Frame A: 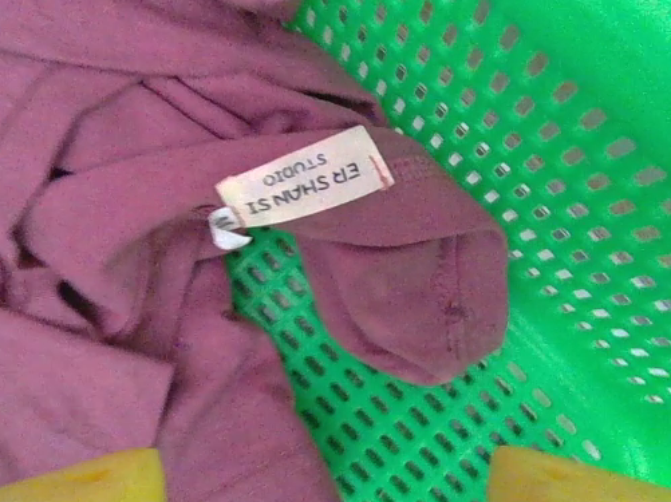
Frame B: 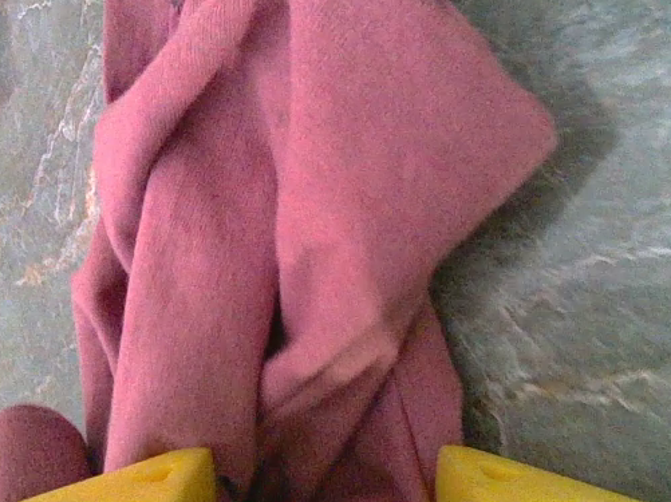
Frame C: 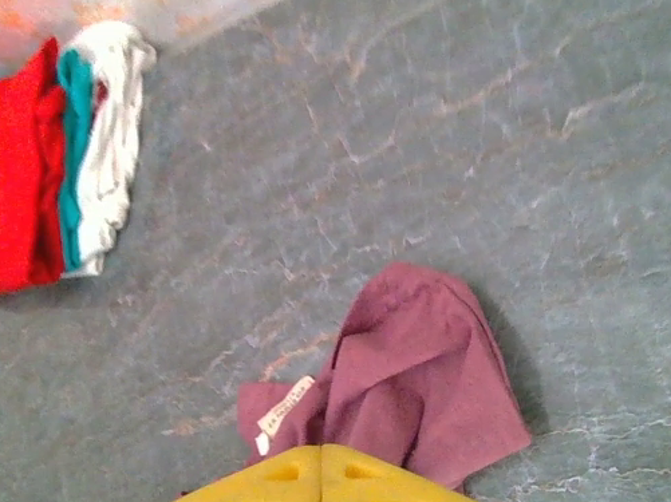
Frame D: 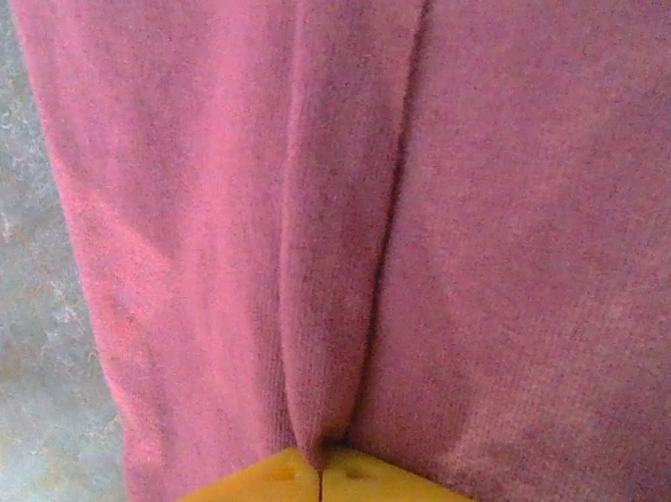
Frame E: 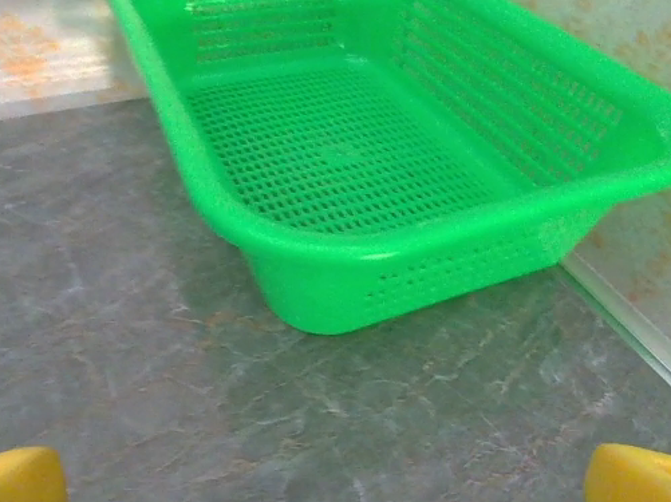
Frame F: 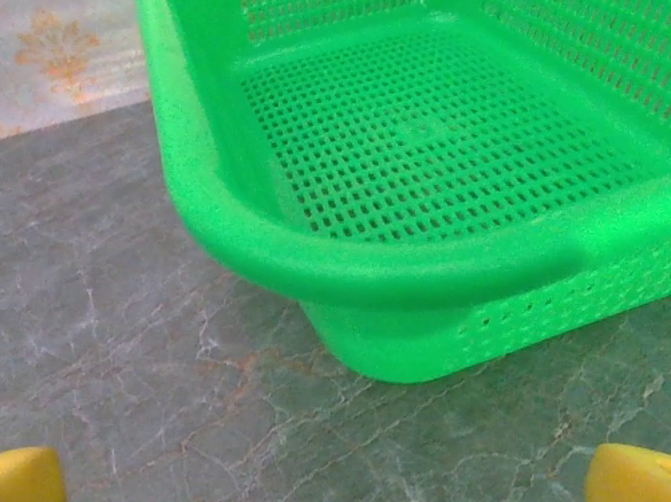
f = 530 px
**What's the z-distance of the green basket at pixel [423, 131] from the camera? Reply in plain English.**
The scene depth at the green basket at pixel [423, 131] is 12.3 inches.

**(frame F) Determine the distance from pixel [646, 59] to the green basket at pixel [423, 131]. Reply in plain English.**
The real-world distance between pixel [646, 59] and the green basket at pixel [423, 131] is approximately 4.6 inches.

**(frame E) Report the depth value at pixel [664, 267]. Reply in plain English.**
Looking through the camera, pixel [664, 267] is about 13.1 inches away.

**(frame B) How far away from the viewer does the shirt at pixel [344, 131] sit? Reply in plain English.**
From the lens, the shirt at pixel [344, 131] is about 3.2 inches away.

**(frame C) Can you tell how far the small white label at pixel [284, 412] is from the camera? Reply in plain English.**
The depth of the small white label at pixel [284, 412] is 11.0 inches.

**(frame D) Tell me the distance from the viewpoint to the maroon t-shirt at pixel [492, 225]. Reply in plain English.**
Looking through the camera, the maroon t-shirt at pixel [492, 225] is about 2.2 inches away.

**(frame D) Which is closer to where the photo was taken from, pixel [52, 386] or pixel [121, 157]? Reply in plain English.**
Of pixel [52, 386] and pixel [121, 157], the lower depth value goes to pixel [121, 157].

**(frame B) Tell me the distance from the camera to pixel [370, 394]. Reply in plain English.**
Pixel [370, 394] lies at roughly 3.7 inches from the camera.

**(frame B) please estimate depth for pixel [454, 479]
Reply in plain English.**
Looking through the camera, pixel [454, 479] is about 3.2 inches away.

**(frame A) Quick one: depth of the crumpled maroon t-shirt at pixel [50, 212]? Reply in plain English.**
The distance between the camera and the crumpled maroon t-shirt at pixel [50, 212] comes out to 5.2 inches.

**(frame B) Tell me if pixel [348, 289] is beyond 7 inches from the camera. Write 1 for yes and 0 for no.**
0

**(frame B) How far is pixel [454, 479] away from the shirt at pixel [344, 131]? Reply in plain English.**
The shirt at pixel [344, 131] lies at a distance from pixel [454, 479] of about 2.2 inches.

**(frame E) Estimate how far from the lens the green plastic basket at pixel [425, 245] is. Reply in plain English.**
The estimated depth of the green plastic basket at pixel [425, 245] from the camera is 7.6 inches.

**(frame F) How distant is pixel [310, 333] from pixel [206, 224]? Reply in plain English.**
The direct distance between pixel [206, 224] and pixel [310, 333] works out to 4.1 inches.

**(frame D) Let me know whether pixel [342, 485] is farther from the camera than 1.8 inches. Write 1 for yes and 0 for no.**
1

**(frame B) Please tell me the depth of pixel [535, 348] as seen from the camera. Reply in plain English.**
The z-distance from the camera to pixel [535, 348] is 3.5 inches.

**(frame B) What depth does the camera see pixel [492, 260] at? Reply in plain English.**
Relative to the camera, pixel [492, 260] sits at a depth of 3.6 inches.

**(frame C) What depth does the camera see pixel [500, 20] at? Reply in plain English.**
From where the picture was taken, pixel [500, 20] is about 11.0 inches away.

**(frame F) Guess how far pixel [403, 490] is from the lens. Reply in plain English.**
Looking through the camera, pixel [403, 490] is about 6.5 inches away.

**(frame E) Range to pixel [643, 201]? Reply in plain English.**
Pixel [643, 201] lies at roughly 13.4 inches from the camera.

